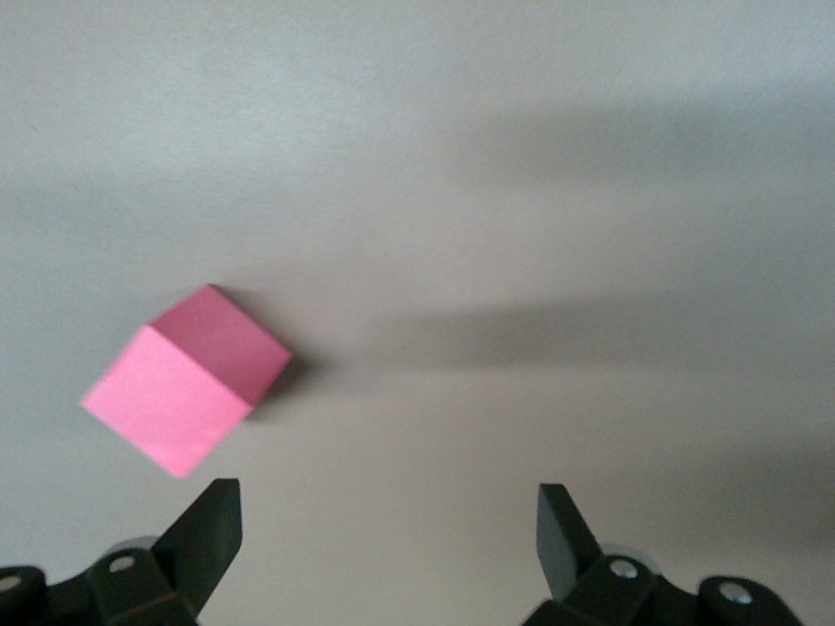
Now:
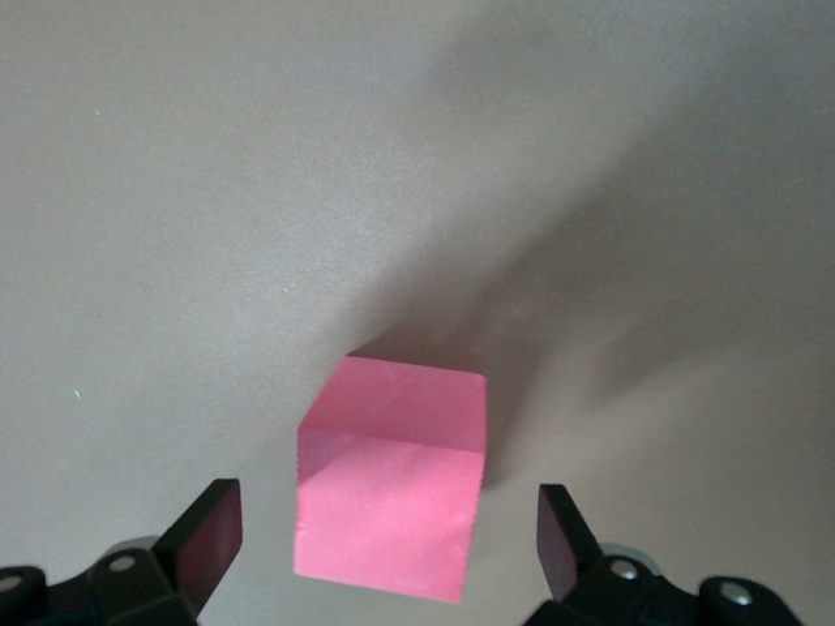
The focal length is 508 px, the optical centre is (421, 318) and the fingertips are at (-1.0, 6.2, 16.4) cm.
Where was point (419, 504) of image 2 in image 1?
[192, 408]
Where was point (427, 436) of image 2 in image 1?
[222, 374]
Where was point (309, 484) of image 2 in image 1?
[129, 359]
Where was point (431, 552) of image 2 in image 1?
[180, 440]
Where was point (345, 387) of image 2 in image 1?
[193, 310]
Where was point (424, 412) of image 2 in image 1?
[233, 358]
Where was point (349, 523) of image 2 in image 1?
[141, 396]
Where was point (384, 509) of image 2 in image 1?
[168, 400]
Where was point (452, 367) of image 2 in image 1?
[273, 336]
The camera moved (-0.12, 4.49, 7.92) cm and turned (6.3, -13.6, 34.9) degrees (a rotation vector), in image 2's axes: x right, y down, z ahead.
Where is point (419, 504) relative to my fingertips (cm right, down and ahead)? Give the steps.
In image 1: (192, 408)
Lens distortion: small, but the shift is too small to rely on once the turn is undone
Depth by eye ≈ 15.9 cm
Right of the camera = (x − centre x) × depth ÷ focal length = (419 − 421) × 15.9 ÷ 508 = -0.1 cm
Down from the camera = (y − centre y) × depth ÷ focal length = (504 − 318) × 15.9 ÷ 508 = 5.8 cm
From the fingertips = (right, down, depth) − fingertips = (-0.1, 5.8, 15.9) − (-1.0, 6.2, 16.4) = (0.9, -0.4, -0.5) cm
Is that point where the fingertips would close? yes
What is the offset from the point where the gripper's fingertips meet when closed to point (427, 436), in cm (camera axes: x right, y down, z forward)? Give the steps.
In image 1: (222, 374)
Lens distortion: small
Without the rotation = (222, 374) rotated by (-6.3, 13.6, -34.9) degrees = (422, 491)
Disparity in y = 491 − 436 = 55 px
Pixels from centre = 491 − 318 = 173 px
Depth = (focal length × move down − pixels from centre × move ahead) ÷ disparity = (508 × 4.49 − 173 × 7.92) ÷ 55 = (2280.92 − 1370.16) ÷ 55 = 910.76 ÷ 55 = 16.6 cm
Right of the camera = (x − centre x) × depth ÷ focal length = (427 − 421) × 16.6 ÷ 508 = 0.2 cm
Down from the camera = (y − centre y) × depth ÷ focal length = (436 − 318) × 16.6 ÷ 508 = 3.9 cm
From the fingertips = (right, down, depth) − fingertips = (0.2, 3.9, 16.6) − (-1.0, 6.2, 16.4) = (1.2, -2.3, 0.2) cm
Is that point where the fingertips would close? no
